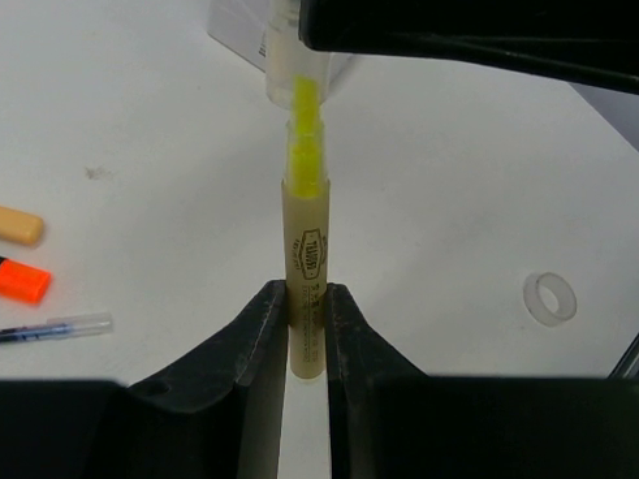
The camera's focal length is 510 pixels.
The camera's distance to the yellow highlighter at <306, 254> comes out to 12.1 centimeters.
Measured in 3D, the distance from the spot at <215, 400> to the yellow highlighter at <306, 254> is 6.1 centimeters.
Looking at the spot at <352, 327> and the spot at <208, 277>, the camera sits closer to the spot at <352, 327>.
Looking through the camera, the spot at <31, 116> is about 44.4 centimeters away.
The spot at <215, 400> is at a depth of 6.3 centimeters.
